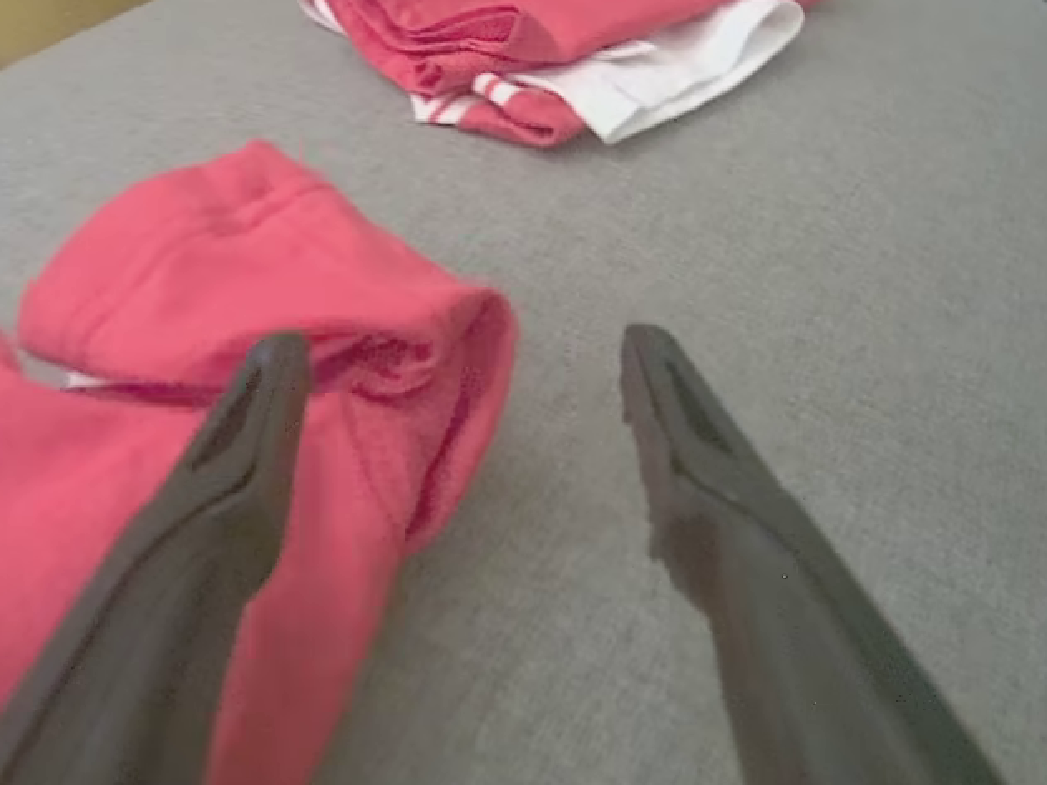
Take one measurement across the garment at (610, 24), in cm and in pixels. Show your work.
Real size ≈ 18.6 cm
Edges: (349, 37), (801, 16)
Size in the image = √((801 - 349)² + (37 - 16)²) = 452 px
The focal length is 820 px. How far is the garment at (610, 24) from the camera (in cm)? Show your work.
Depth = focal length × real size / size in the image = 820 × 18.6 / 452 = 33.7 cm
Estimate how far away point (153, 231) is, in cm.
15.3
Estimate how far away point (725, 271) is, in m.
0.241
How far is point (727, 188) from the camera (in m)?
0.271
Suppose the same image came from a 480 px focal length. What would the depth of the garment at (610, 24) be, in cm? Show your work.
Depth = focal length × real size / size in the image = 480 × 18.6 / 452 = 19.8 cm
